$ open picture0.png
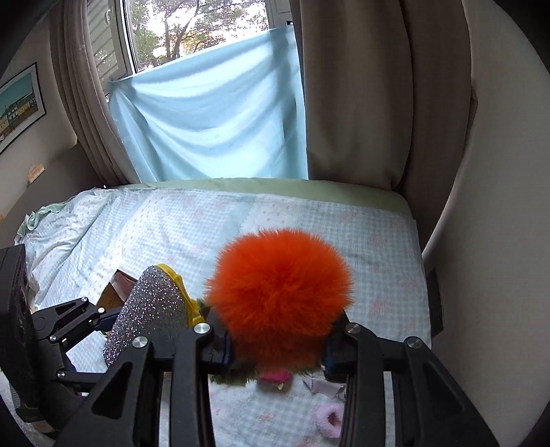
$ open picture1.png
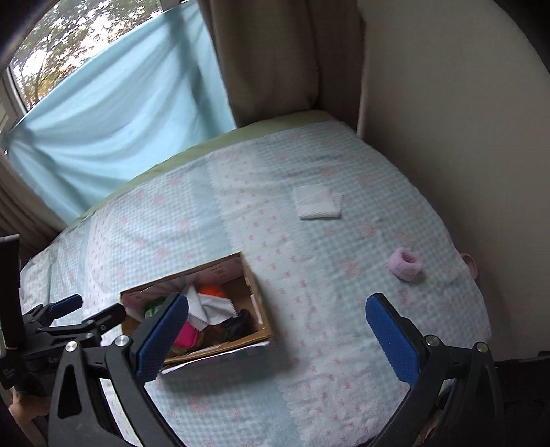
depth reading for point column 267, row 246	50 cm
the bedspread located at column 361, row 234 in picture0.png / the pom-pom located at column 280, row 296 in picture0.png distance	55 cm
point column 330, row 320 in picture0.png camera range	8 cm
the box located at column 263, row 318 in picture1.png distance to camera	34 cm
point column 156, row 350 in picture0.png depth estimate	6 cm
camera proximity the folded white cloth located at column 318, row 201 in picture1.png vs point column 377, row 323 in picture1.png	Point column 377, row 323 in picture1.png
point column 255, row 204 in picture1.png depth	56 cm
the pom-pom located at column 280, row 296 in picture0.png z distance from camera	7 cm
